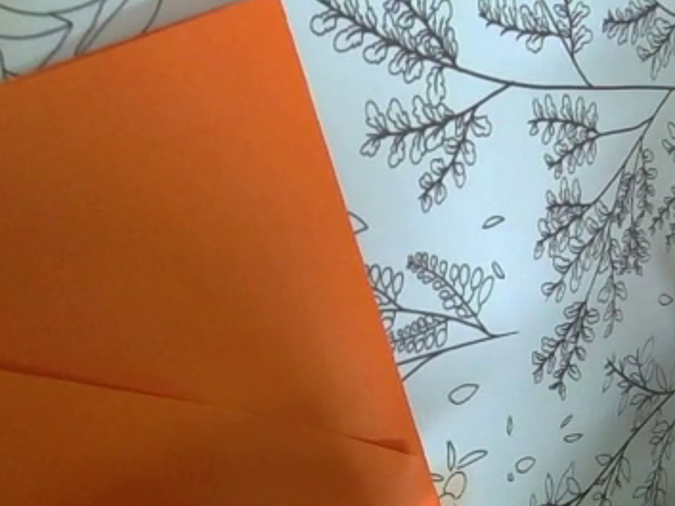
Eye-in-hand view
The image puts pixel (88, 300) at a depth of 3 inches.
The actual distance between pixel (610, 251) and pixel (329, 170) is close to 3 inches.
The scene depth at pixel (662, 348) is 6 inches.
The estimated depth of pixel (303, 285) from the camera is 4 inches.
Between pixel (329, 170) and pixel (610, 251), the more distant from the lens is pixel (610, 251).
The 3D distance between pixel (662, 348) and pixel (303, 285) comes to 4 inches.
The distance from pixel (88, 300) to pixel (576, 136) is 3 inches.
